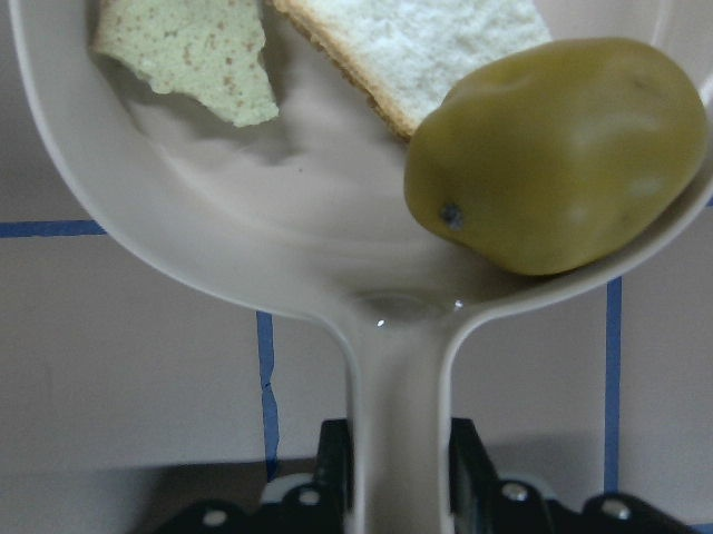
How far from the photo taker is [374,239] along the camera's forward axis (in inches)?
7.63

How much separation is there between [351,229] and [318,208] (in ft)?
0.048

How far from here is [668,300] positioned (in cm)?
35.2

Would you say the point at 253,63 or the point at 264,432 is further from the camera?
the point at 264,432

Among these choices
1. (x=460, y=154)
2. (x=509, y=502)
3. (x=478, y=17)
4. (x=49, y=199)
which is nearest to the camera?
(x=509, y=502)

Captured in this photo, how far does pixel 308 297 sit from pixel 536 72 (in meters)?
0.087

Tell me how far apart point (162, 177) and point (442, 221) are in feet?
0.332

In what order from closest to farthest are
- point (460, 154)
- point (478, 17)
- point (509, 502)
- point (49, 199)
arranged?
1. point (509, 502)
2. point (460, 154)
3. point (478, 17)
4. point (49, 199)

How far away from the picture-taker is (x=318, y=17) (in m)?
0.182

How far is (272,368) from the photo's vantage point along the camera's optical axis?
35.5 cm

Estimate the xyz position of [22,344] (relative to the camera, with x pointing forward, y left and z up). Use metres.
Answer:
(0.350, 0.228, -0.053)

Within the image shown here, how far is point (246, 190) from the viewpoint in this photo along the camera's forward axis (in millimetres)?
191

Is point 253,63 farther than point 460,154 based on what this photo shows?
Yes

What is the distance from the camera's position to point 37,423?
355 mm

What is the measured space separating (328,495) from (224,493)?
0.285 metres

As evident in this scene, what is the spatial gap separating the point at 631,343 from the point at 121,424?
1.162ft

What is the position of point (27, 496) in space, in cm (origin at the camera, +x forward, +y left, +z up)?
(36.0, 23.2, -16.1)

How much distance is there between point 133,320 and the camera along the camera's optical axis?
1.148 feet

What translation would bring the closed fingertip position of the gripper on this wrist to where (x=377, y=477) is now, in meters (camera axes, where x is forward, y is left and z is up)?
(-0.025, 0.007, 0.002)

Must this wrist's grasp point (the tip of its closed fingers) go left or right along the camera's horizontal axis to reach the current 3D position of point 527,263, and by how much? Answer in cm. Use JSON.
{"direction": "right", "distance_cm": 3.3}

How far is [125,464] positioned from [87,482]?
3.0 centimetres

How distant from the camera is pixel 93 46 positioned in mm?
174

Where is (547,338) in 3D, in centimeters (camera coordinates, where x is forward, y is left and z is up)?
(35.5, -12.9, -4.9)

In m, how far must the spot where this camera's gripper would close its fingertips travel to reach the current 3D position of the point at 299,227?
0.086

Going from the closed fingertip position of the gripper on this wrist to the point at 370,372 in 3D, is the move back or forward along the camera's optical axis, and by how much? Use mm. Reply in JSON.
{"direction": "back", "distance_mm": 21}

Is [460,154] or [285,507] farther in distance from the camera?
[460,154]

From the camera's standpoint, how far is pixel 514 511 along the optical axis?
107 mm
